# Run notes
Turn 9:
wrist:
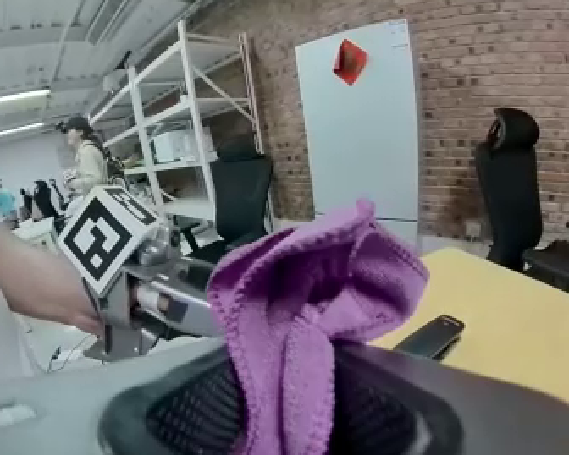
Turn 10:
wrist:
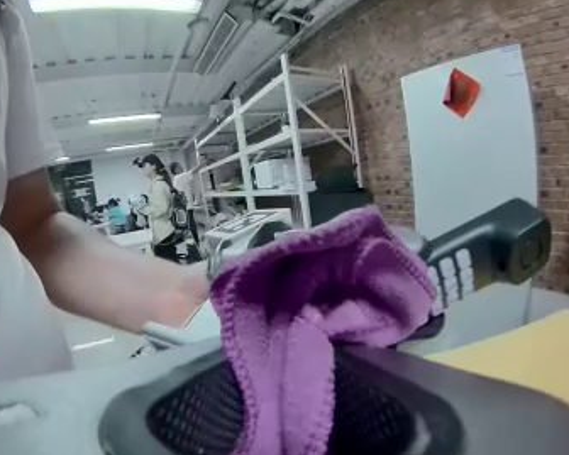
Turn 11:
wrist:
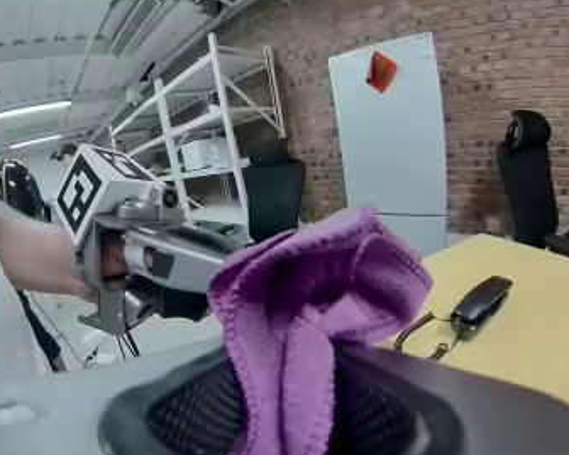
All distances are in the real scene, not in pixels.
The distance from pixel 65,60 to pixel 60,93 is 47.4 inches.
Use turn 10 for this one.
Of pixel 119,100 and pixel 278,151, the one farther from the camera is pixel 119,100.
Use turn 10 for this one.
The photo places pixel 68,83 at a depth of 97.0 inches.
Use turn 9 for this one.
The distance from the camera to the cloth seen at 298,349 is 3.8 inches.
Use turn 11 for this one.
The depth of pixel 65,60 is 88.3 inches.
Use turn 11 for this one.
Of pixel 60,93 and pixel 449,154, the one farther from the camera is pixel 60,93.
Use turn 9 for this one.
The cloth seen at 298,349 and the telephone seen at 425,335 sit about 13.3 inches from each other.
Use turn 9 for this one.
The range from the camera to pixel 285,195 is 84.2 inches.
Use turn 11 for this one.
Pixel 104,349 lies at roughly 58.7 inches from the camera.
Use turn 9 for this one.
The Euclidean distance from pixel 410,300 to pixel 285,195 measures 81.0 inches.
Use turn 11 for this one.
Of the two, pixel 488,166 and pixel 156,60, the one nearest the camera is pixel 488,166.
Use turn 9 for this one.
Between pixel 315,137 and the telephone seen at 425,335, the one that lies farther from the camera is pixel 315,137.
